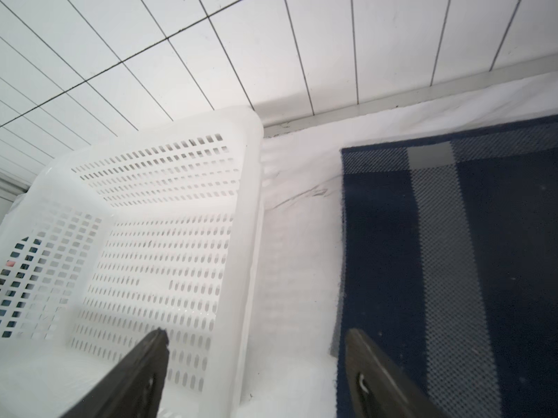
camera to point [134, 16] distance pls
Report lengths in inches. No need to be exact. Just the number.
10
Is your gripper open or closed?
Open
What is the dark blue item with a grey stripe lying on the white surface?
It is a piece of woven cloth, possibly a scarf or towel.
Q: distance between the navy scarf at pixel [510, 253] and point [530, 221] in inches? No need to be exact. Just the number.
1
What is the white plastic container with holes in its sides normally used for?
Holding laundry or other items
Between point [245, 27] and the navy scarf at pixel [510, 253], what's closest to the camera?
navy scarf at pixel [510, 253]
